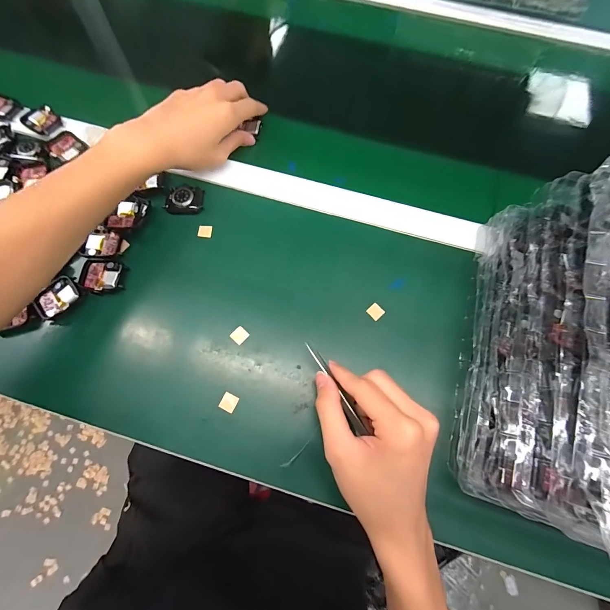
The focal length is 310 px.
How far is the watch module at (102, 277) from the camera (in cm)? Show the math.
Edges: (79, 276), (124, 276)
Real size ≈ 4.9 cm
Size in the image = 124 - 79 = 45 px
Distance = focal length * real size / size in the image = 310 * 4.9 / 45 = 33.8 cm
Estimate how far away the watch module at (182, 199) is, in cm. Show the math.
Edges: (165, 200), (204, 200)
Real size ≈ 4.7 cm
Size in the image = 204 - 165 = 39 px
Distance = focal length * real size / size in the image = 310 * 4.7 / 39 = 37.4 cm
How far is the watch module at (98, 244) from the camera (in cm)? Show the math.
Edges: (81, 246), (120, 246)
Real size ≈ 4.4 cm
Size in the image = 120 - 81 = 39 px
Distance = focal length * real size / size in the image = 310 * 4.4 / 39 = 35.0 cm
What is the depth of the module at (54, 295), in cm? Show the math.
Edges: (38, 315), (74, 282)
Real size ≈ 5.1 cm
Size in the image = sqrt((74 - 38)^2 + (315 - 282)^2) = 49 px
Distance = focal length * real size / size in the image = 310 * 5.1 / 49 = 32.3 cm
